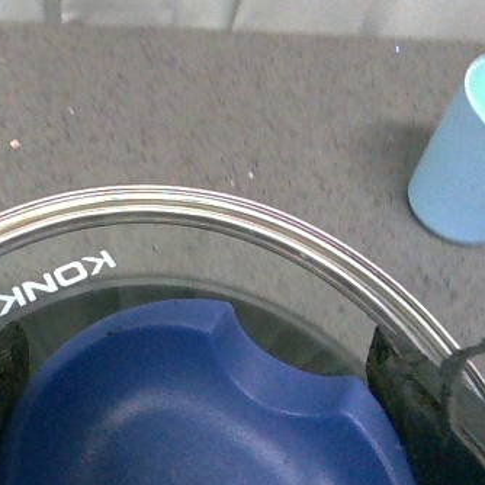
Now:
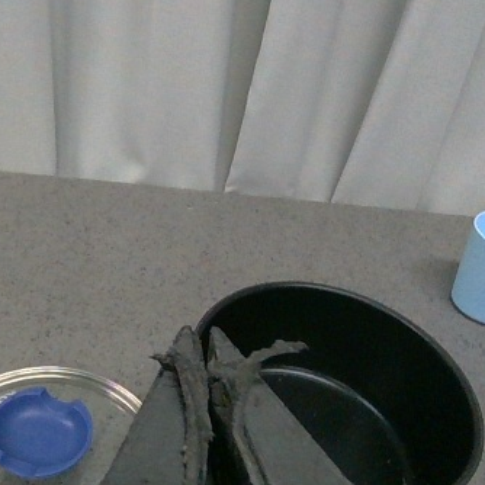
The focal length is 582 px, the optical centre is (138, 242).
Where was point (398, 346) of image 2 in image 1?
hidden
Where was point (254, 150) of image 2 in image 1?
out of view
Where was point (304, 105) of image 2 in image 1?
out of view
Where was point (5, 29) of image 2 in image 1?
out of view
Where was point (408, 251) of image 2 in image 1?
[345, 113]
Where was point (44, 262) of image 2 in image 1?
out of view
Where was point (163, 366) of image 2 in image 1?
on the gripper
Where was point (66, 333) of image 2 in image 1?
out of view
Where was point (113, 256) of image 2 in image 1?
out of view
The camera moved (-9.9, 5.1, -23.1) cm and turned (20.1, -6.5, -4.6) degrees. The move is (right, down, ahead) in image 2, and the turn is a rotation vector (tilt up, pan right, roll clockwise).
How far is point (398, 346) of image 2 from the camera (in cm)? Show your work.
Match in image 1: hidden, so can't triangulate
Depth by eye ≈ 38.7 cm
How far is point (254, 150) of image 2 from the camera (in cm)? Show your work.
Match in image 1: out of view, so can't triangulate
Depth by eye ≈ 63.2 cm
